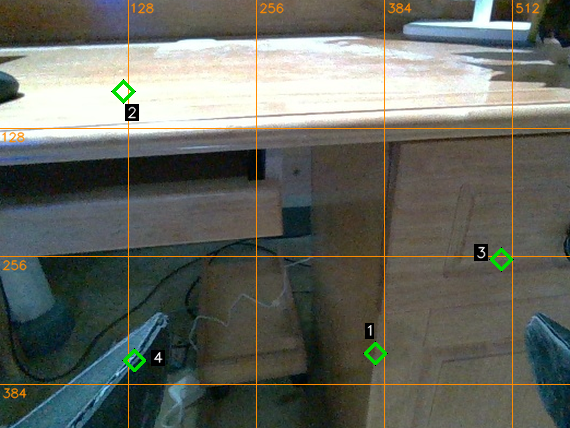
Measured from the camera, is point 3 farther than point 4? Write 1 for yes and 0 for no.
1

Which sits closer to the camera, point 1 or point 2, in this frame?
Point 2

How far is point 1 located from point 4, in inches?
18.1 in

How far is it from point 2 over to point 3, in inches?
16.4 in

